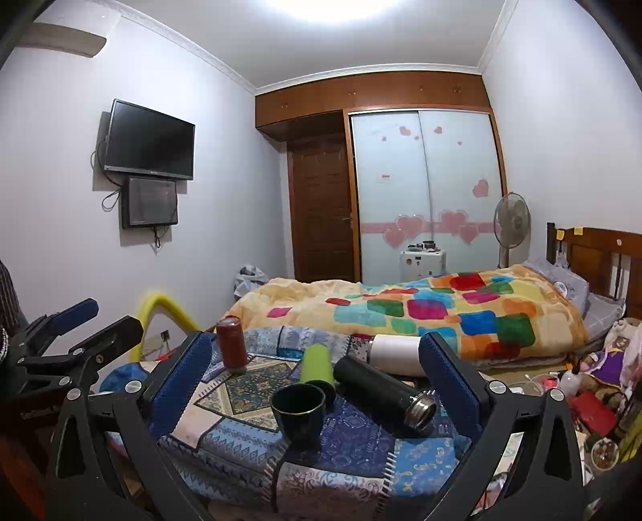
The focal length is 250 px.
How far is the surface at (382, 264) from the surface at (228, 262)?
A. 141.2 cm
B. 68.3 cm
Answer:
A.
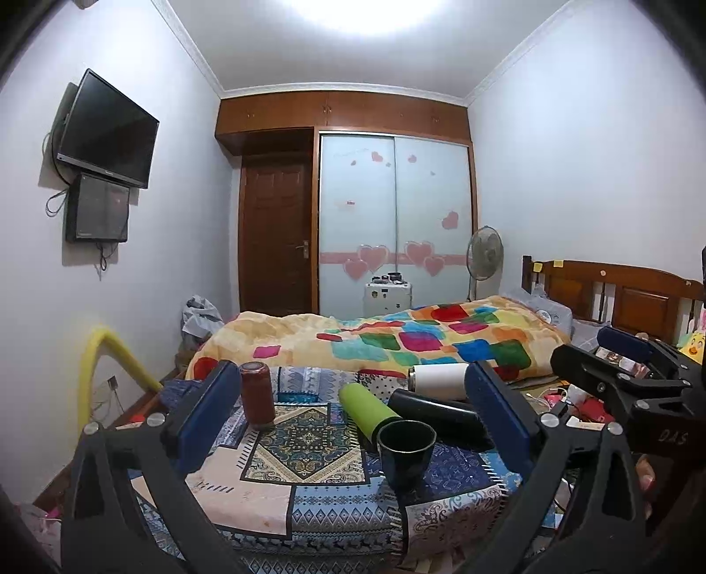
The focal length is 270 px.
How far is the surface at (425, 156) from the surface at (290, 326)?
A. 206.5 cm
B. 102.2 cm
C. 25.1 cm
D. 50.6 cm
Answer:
A.
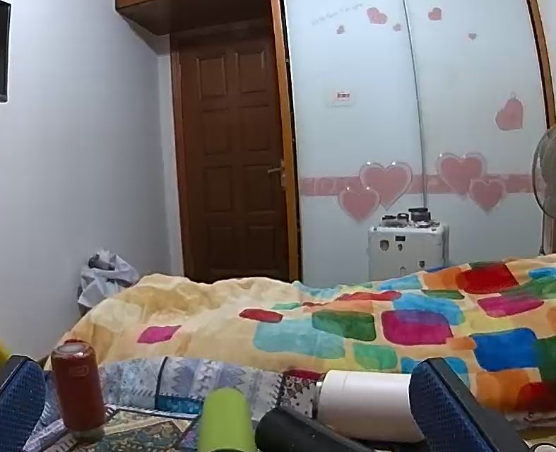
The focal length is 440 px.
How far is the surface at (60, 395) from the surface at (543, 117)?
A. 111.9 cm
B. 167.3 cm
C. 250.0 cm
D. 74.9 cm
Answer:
C.
